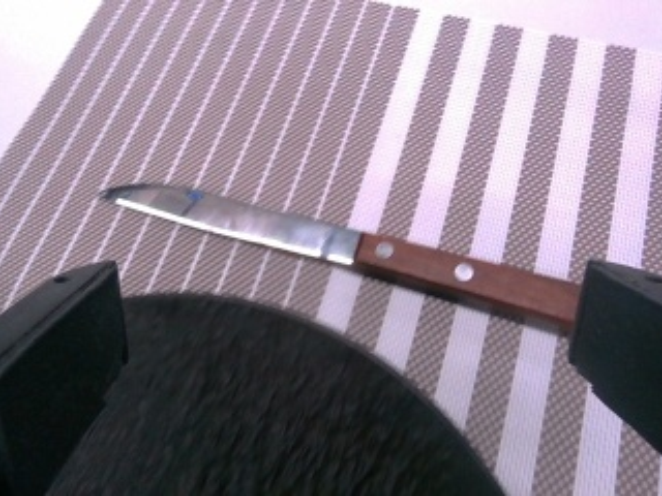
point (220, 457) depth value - 0.13 meters.
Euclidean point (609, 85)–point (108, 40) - 0.22 meters.
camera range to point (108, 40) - 0.21 meters.
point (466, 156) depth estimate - 0.18 meters.
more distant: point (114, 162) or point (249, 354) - Point (114, 162).
